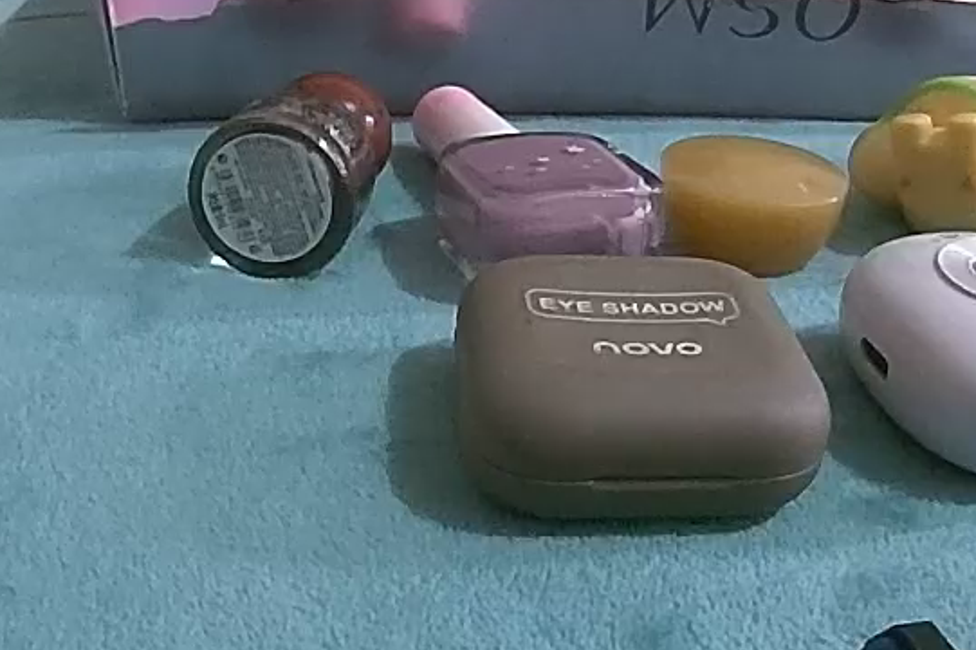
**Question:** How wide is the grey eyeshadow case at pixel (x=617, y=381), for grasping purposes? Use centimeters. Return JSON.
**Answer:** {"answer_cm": 4.8}

